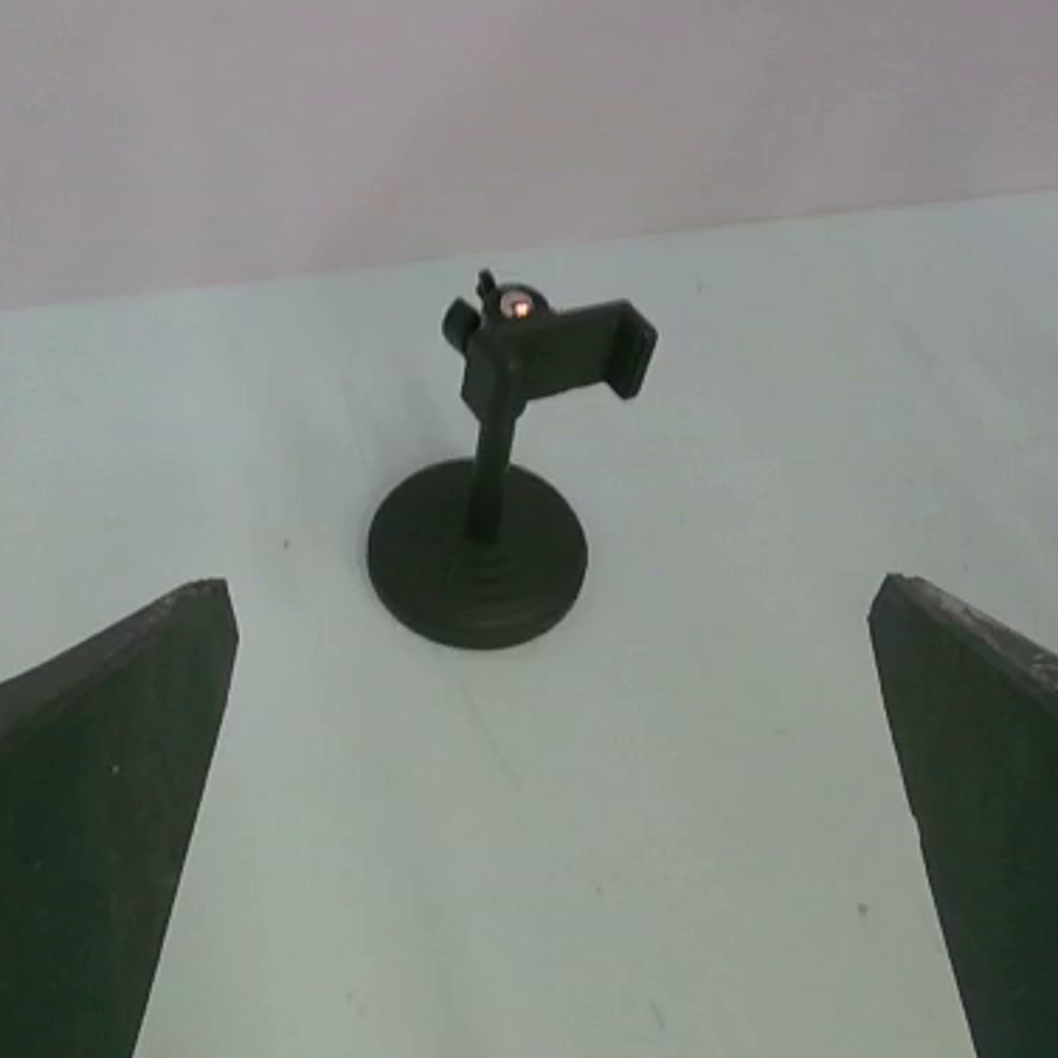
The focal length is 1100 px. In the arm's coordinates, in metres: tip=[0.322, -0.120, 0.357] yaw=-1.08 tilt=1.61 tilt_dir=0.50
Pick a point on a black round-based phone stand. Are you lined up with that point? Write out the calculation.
Black round-based phone stand: pixel (471, 595)
Going straight down, the gripper lands: below the picture
Offset right in the picture ≈ 0.001 m
Offset up in the picture ≈ 0.221 m
Picture right, in the arm's axes = (cos(yaw), sin(yaw)) = (cos(-1.08), sin(-1.08)) = (0.471, -0.882)
Picture up, in the arm's axes = (-sin(yaw), cos(yaw)) = (0.882, 0.471)
Move = offset right × picture right + offset up × picture up = 0.001 × (0.471, -0.882) + 0.221 × (0.882, 0.471) = (0.195, 0.103) m
Goal = tip + move = (0.322, -0.120) + (0.195, 0.103) = (0.517, -0.017) m
Distance to move = √(0.195² + 0.103²) = 0.221 m
Lined up (within 0.02 m)? 0.221 ≥ 0.02, so no
